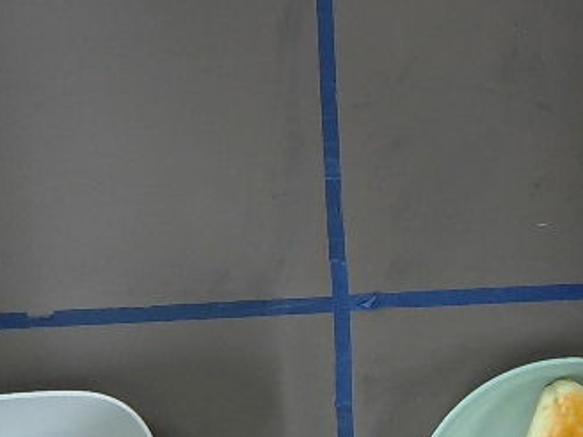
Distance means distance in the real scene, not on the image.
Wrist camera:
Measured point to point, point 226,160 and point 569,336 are 23.7 cm apart.
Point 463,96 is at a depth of 49.6 cm.
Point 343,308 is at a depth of 50.2 cm.
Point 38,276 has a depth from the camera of 51.3 cm.
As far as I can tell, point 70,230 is 51.1 cm from the camera.
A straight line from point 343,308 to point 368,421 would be 7.2 cm long.
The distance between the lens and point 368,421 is 50.2 cm.
